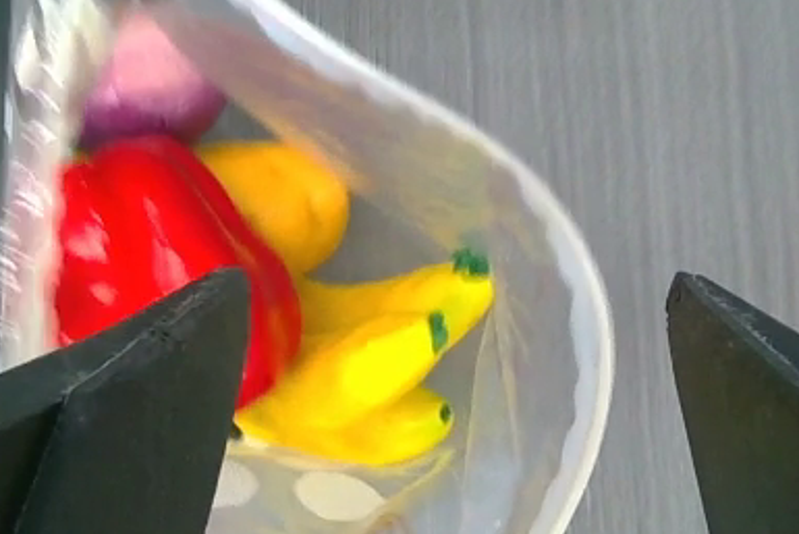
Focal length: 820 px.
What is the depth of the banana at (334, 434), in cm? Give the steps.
Actual span ~ 6.9 cm
Edges: (271, 442), (450, 420)
Span in the image = sqrt((450 - 271)**2 + (442 - 420)**2) = 180 px
Distance from the camera = focal length * actual span / span in the image = 820 * 6.9 / 180 = 31.4 cm
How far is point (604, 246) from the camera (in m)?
0.433
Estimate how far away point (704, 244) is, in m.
0.445
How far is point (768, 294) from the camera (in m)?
0.449
